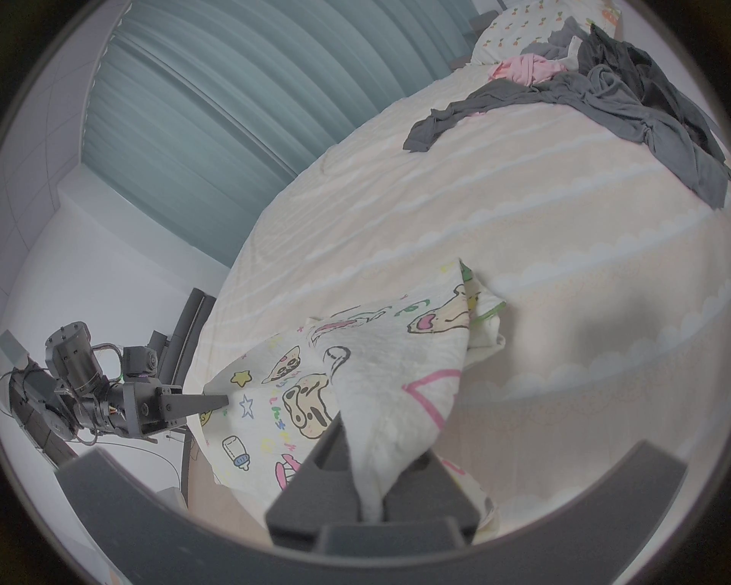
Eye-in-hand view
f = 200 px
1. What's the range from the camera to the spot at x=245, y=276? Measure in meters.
0.674
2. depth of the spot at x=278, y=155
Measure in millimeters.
1226
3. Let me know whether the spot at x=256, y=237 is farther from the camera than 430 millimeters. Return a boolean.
true
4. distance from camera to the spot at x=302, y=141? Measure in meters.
1.151
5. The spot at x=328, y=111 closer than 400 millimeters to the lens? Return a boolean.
false
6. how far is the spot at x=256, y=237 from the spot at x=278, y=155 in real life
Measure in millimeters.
799
